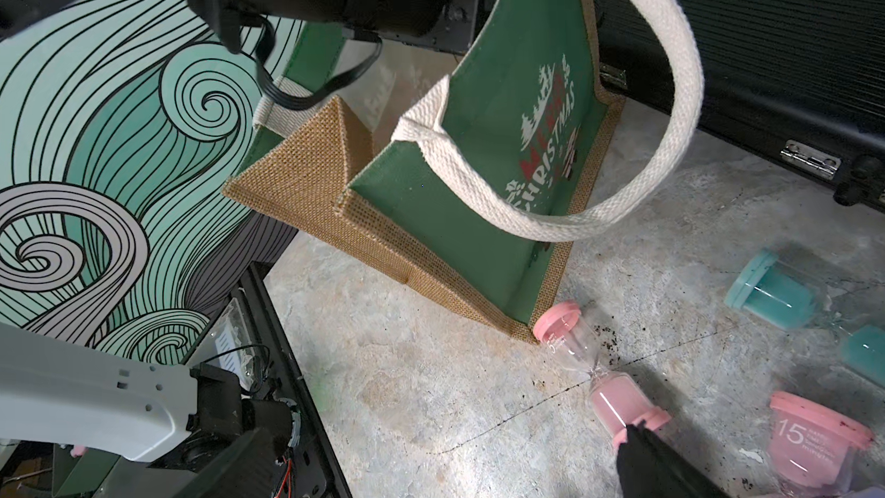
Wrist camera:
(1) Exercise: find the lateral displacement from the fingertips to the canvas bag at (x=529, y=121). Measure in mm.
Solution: 57 millimetres right
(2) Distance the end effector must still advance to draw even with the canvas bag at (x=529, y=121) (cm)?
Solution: 17.4 centimetres
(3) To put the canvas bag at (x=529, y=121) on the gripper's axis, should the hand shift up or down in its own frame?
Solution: up
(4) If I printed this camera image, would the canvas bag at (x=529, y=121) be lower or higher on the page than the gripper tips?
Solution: higher
